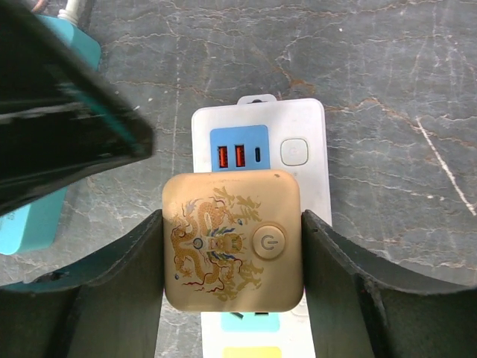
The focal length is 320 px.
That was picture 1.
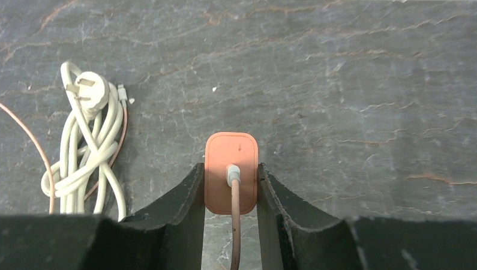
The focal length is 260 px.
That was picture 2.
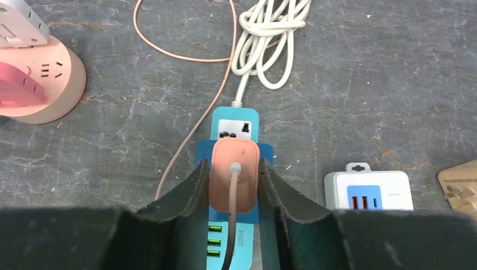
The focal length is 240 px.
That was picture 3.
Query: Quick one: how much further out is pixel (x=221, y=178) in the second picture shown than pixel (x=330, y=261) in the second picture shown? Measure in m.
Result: 0.089m
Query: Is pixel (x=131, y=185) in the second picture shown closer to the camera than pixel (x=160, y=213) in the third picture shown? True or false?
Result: false
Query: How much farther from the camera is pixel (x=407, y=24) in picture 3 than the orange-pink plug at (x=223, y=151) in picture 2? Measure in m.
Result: 0.183m
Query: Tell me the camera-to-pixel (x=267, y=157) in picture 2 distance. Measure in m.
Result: 0.245m
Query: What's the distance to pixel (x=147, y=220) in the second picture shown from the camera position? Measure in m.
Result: 0.069m
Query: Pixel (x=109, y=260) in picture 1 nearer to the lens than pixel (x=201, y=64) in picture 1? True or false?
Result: true
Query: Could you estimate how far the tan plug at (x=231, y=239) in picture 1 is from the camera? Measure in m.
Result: 0.125m
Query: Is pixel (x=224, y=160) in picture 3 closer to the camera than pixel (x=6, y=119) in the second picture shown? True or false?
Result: true
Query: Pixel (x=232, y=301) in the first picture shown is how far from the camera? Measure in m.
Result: 0.123m
